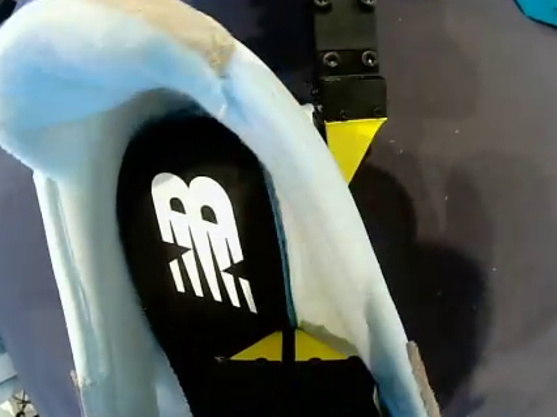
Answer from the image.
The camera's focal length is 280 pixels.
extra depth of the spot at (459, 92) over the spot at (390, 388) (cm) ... 5.0
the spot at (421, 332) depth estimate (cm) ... 11.7
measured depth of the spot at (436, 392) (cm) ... 11.4
